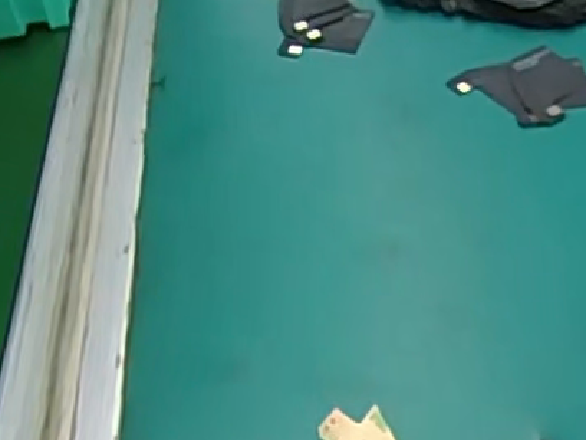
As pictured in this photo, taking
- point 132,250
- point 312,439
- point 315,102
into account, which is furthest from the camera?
point 315,102

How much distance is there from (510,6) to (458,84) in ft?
0.155

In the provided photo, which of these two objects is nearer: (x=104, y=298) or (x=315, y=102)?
(x=104, y=298)

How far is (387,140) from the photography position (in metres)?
0.350

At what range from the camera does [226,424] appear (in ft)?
0.897

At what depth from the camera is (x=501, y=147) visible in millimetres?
341

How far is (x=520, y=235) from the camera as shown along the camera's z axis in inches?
12.46

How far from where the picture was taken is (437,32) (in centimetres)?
38.7

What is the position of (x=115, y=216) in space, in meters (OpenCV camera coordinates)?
(-0.061, -0.001, 0.333)

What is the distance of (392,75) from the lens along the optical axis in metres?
0.369

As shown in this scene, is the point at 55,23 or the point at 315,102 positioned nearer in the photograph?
the point at 315,102

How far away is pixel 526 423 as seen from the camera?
26.1 cm

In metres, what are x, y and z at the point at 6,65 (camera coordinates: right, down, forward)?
(-0.126, -0.069, 0.423)

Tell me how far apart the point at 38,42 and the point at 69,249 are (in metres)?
0.137

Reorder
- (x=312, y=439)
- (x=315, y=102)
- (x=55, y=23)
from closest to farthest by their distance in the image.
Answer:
1. (x=312, y=439)
2. (x=315, y=102)
3. (x=55, y=23)

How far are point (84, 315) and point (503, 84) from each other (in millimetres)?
176

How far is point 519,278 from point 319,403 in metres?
0.080

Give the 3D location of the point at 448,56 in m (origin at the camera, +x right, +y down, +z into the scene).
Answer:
(0.063, -0.066, 0.375)

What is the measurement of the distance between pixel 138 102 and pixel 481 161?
0.136 m

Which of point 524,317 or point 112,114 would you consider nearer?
point 524,317

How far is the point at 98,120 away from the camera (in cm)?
37.1

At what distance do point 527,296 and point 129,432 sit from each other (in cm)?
12.9

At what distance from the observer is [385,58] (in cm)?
37.7
